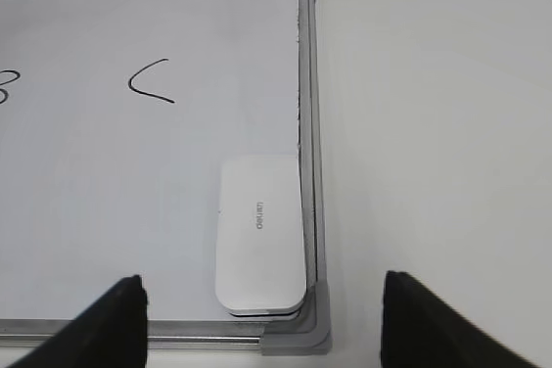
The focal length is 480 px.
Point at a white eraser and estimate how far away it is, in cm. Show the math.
Position in the image: (260, 256)
Edge pixels: (217, 235), (302, 235)
Apparent size = 302 - 217 = 85 px
Actual size: about 6.3 cm
Distance from the camera = focal length * actual size / apparent size = 480 * 6.3 / 85 = 35.6 cm
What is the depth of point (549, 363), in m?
0.311
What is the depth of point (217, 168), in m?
0.413
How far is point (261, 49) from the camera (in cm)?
50.3
